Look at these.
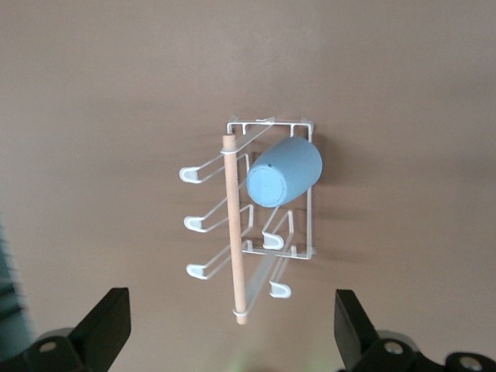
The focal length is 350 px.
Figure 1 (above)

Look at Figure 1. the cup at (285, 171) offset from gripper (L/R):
Right: 1.8 inches.
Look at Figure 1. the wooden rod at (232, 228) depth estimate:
16.3 inches.
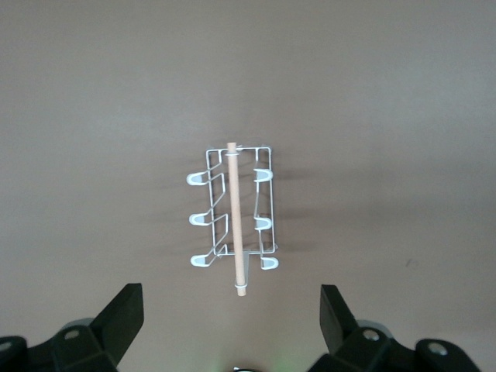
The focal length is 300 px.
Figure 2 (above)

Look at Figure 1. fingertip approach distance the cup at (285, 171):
9.4 inches.
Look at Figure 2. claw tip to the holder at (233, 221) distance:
12.2 inches.
